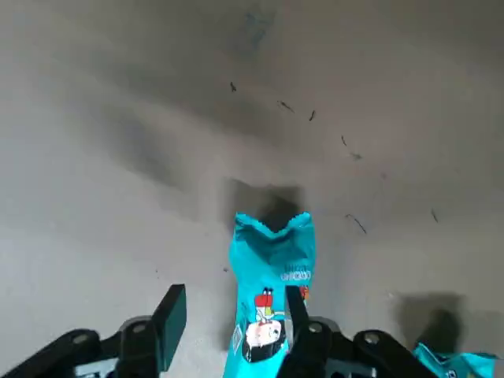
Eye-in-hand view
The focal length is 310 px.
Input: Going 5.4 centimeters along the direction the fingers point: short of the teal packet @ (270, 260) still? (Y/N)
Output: N.
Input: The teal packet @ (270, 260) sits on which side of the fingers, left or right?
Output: Right.
